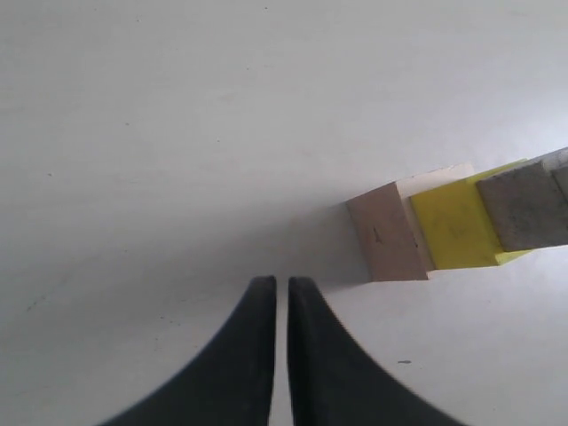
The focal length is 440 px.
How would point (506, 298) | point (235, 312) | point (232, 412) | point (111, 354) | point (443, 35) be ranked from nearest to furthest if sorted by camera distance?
point (232, 412) → point (235, 312) → point (111, 354) → point (506, 298) → point (443, 35)

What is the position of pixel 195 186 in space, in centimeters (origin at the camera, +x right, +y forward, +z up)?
(-7.4, 37.4, 0.5)

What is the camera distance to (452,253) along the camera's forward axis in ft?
1.041

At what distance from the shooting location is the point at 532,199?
0.257 m

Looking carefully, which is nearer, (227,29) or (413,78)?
(227,29)

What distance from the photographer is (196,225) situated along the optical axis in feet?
1.203

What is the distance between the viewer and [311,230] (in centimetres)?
40.0

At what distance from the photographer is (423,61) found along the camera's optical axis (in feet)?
1.621

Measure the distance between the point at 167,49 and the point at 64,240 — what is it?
0.186 meters

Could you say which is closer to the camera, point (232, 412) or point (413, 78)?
point (232, 412)

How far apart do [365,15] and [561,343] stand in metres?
0.408

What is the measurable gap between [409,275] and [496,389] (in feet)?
0.581

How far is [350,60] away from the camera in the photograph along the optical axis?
460 mm

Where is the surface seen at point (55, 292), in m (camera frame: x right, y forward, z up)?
(-0.166, 0.322, -0.072)

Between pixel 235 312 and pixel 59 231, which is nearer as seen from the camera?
pixel 235 312

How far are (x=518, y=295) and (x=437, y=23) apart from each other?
317mm

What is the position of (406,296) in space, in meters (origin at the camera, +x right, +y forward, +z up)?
(0.118, 0.417, -0.099)

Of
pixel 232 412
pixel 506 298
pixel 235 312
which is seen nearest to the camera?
pixel 232 412

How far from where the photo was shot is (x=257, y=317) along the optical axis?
0.303ft

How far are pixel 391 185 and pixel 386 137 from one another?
11.6 centimetres

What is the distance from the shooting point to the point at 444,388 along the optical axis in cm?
40.9

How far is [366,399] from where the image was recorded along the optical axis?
0.213ft
